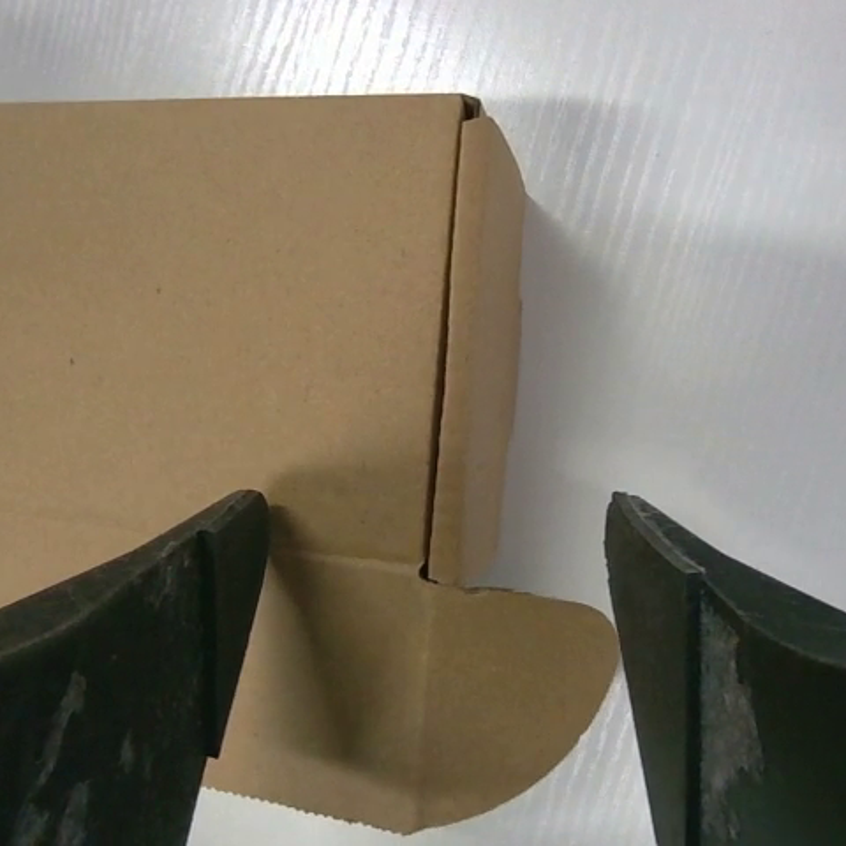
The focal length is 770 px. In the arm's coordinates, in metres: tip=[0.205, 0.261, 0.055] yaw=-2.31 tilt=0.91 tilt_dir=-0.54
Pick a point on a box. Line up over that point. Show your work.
Box: pixel (126, 309)
Going straight down, the gripper lands at: (436, 515)
Gap right in the image ≈ -0.064 m
Gap up in the image ≈ 0.042 m
Image right, in the arm's axes = (cos(yaw), sin(yaw)) = (cos(-2.31), sin(-2.31)) = (-0.674, -0.739)
Image up, in the arm's axes = (-sin(yaw), cos(yaw)) = (0.739, -0.674)
Move = gap right × image right + gap up × image up = -0.064 × (-0.674, -0.739) + 0.042 × (0.739, -0.674) = (0.074, 0.019) m
Target = tip + move = (0.205, 0.261) + (0.074, 0.019) = (0.279, 0.280) m
Distance to move = √(0.074² + 0.019²) = 0.076 m
Lined up before moving (within 0.02 m)? 0.076 ≥ 0.02, so no
